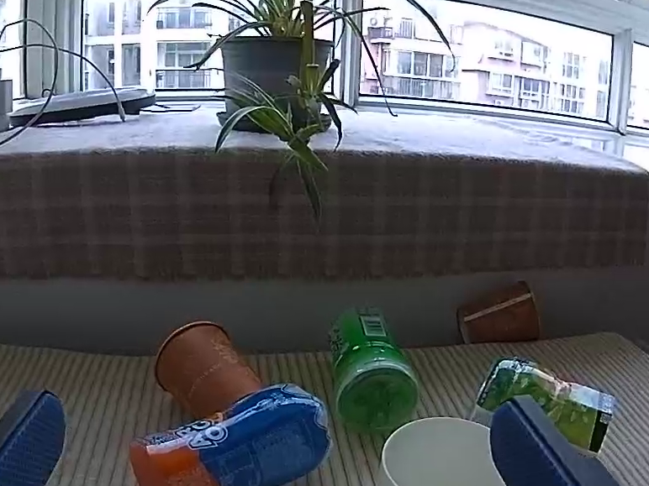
Could a parallel gripper set to 1.2 inches close around the green cup at 376,394?
Answer:
no
How far away from the viewer does the green cup at 376,394 sit (inches)? Tell me briefly.
Answer:
That's 14.7 inches.
